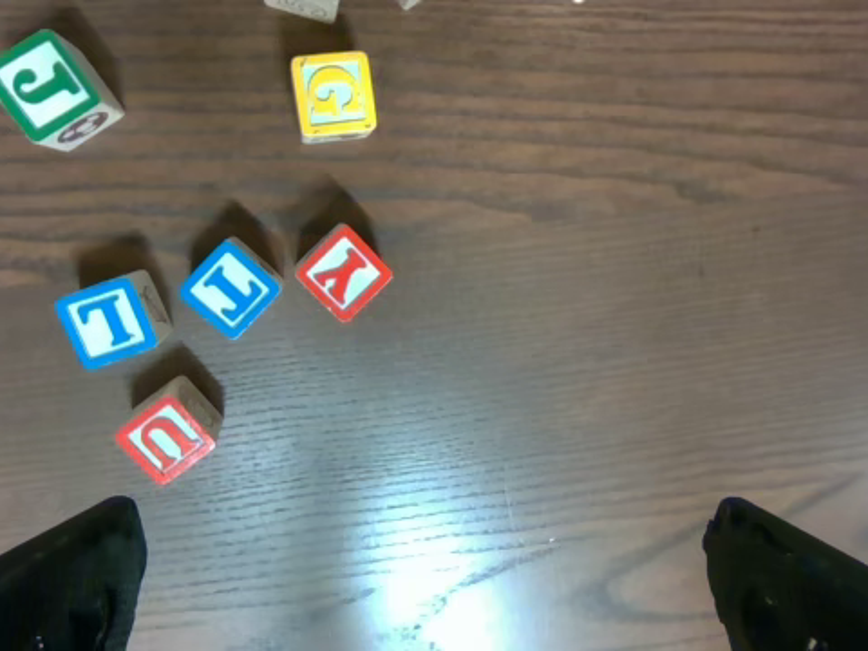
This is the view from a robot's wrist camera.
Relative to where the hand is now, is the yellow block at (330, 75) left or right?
Left, that's it.
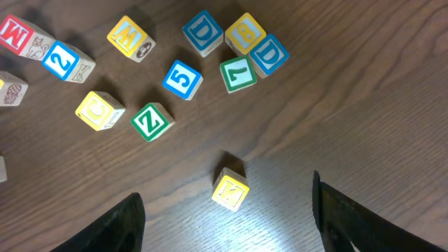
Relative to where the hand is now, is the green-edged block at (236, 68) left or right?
Right, that's it.
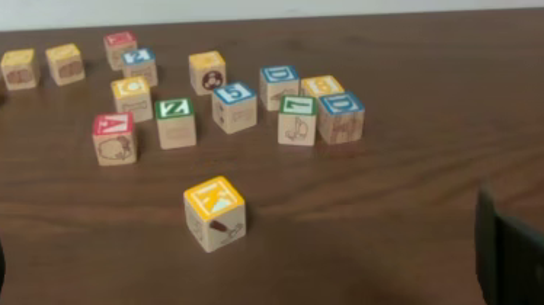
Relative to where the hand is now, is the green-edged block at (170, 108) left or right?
Left, that's it.
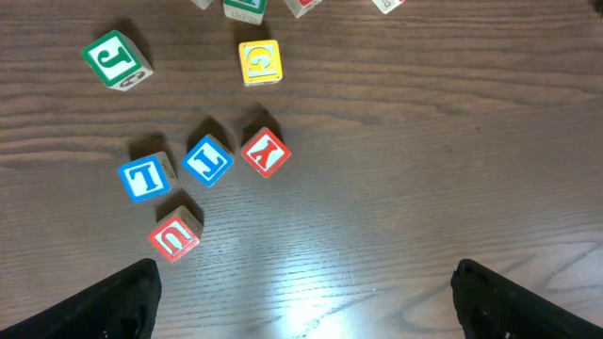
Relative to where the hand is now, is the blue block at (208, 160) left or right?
Left, that's it.
